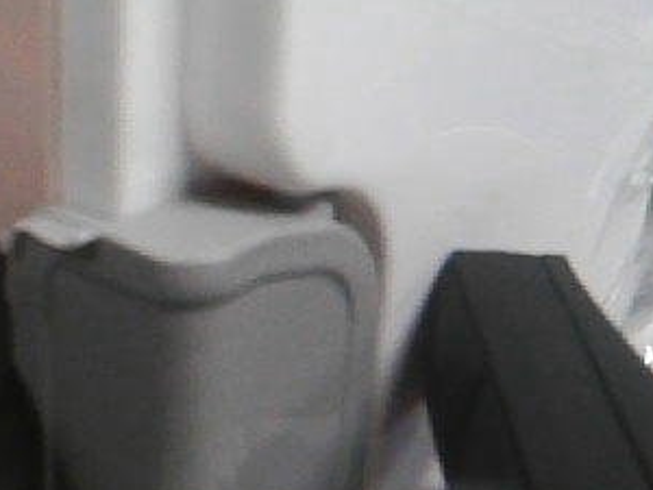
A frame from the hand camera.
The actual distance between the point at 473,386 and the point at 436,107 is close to 1 in.
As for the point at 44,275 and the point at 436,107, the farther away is the point at 436,107.
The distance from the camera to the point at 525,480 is 3 in.
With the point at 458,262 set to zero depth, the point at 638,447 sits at -1 in.
